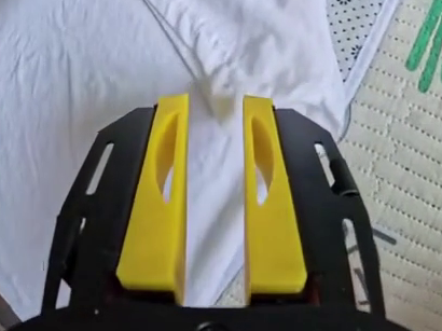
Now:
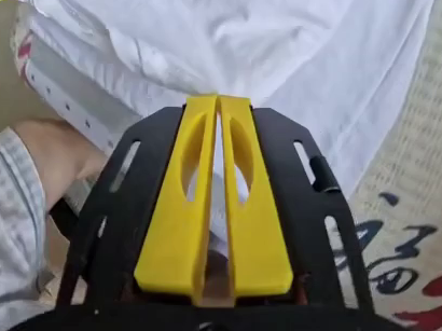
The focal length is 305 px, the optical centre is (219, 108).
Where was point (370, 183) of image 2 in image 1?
out of view
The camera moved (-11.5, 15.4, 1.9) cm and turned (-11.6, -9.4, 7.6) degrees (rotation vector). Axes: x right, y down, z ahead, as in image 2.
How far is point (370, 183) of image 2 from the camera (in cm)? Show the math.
In image 1: out of view, so can't triangulate
Estimated depth ≈ 30.4 cm
